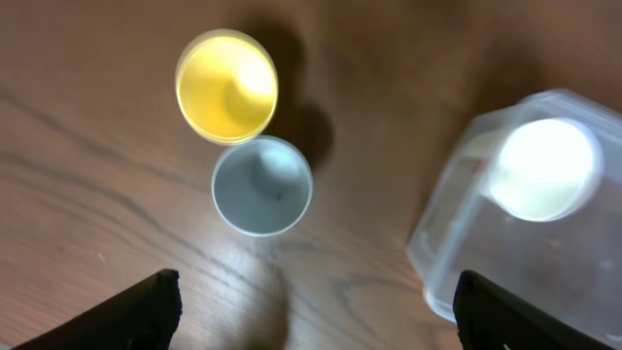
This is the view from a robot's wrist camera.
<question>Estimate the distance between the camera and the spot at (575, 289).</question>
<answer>343 mm.</answer>
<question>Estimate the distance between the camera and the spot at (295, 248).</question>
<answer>338 mm.</answer>
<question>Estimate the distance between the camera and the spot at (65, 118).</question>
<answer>321 mm.</answer>
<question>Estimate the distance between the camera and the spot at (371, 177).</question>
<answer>329 mm.</answer>
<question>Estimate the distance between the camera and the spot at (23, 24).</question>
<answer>311 mm.</answer>
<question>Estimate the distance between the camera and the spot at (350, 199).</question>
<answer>332 mm.</answer>
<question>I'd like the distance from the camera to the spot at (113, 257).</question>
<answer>340 mm.</answer>
